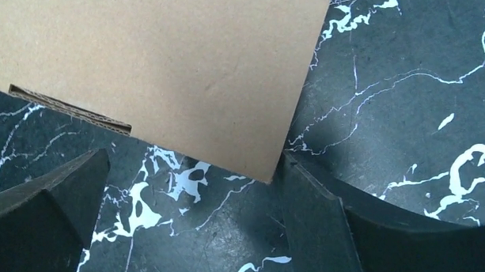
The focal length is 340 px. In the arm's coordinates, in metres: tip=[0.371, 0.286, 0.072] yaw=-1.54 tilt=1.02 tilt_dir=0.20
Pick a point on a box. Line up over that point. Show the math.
Box: pixel (143, 25)
Going straight down, the gripper lands at: (189, 157)
Error right in the picture ≈ -0.014 m
Error up in the picture ≈ 0.054 m
Picture right, in the arm's axes = (cos(yaw), sin(yaw)) = (cos(-1.54), sin(-1.54)) = (0.031, -1.000)
Picture up, in the arm's axes = (-sin(yaw), cos(yaw)) = (1.000, 0.031)
Move = error right · picture right + error up · picture up = -0.014 · (0.031, -1.000) + 0.054 · (1.000, 0.031) = (0.054, 0.016) m
New position = tip + move = (0.371, 0.286) + (0.054, 0.016) = (0.425, 0.302) m
Distance to move = √(0.054² + 0.016²) = 0.056 m
Lined up to begin with (within 0.02 m)? 0.056 ≥ 0.02, so no
